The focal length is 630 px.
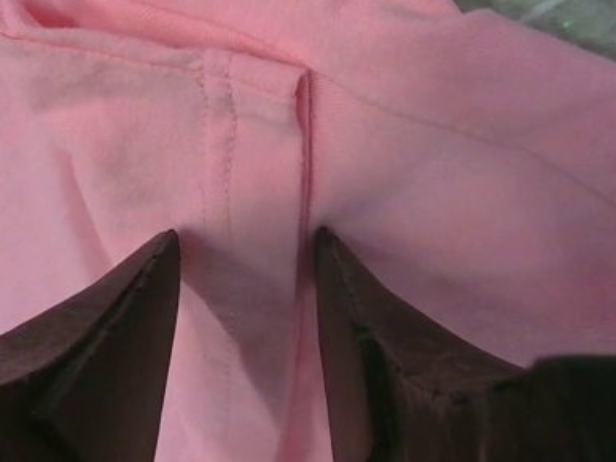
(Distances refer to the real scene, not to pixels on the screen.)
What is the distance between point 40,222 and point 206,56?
0.231ft

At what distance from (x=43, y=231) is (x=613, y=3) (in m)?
0.14

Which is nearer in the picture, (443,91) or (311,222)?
(443,91)

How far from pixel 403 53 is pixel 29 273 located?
0.397 ft

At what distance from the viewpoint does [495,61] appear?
0.393ft

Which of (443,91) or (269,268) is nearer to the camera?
(443,91)

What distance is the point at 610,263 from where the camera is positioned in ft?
0.46

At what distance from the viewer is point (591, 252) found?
0.460 feet

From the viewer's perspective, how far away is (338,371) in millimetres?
104

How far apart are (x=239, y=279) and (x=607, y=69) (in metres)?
0.09

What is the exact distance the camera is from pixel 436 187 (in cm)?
13.9

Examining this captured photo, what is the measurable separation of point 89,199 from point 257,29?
6.3 centimetres

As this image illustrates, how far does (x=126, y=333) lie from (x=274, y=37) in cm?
6.8

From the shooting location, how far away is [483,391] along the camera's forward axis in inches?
1.69

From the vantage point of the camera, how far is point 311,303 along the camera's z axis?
163 millimetres

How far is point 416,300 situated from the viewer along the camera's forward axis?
0.15m

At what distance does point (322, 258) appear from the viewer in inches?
5.17

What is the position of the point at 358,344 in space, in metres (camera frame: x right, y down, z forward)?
(0.007, 0.015, 0.084)

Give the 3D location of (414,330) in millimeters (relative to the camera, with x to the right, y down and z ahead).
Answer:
(15, 14, 90)

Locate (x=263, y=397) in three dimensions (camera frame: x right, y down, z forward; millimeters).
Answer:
(-12, 45, 177)
